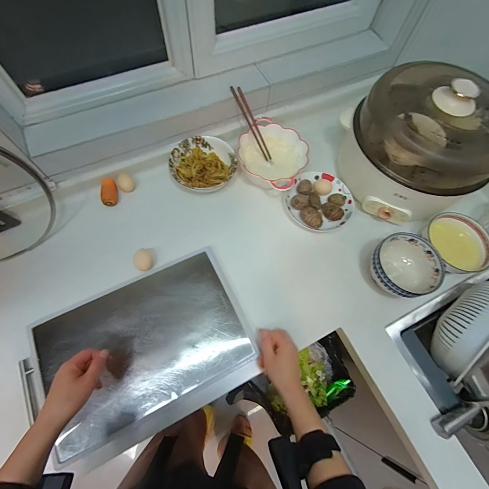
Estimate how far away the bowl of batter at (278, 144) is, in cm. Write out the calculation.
Endpoints: (241, 134), (300, 173)
Actual span ≈ 19.4 cm
Span in pixels = √((300 − 241)² + (173 − 134)²) = 71 px
Focal length ≈ 270 px
Depth = focal length × actual span ÷ span in pixels = 270 × 19.4 ÷ 71 = 73.8 cm
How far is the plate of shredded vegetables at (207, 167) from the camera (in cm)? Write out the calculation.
Endpoints: (168, 163), (237, 163)
Actual span ≈ 19.0 cm
Span in pixels = 237 − 168 = 69 px
Depth = focal length × actual span ÷ span in pixels = 270 × 19.0 ÷ 69 = 74.3 cm
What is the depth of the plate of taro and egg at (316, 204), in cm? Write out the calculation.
Endpoints: (283, 202), (354, 202)
Actual span ≈ 19.1 cm
Span in pixels = 354 − 283 = 71 px
Depth = focal length × actual span ÷ span in pixels = 270 × 19.1 ÷ 71 = 72.6 cm
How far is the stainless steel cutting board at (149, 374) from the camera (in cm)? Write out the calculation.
Endpoints: (44, 396), (239, 309)
Actual span ≈ 44.3 cm
Span in pixels = √((239 − 44)² + (396 − 309)²) = 214 px
Depth = focal length × actual span ÷ span in pixels = 270 × 44.3 ÷ 214 = 55.9 cm
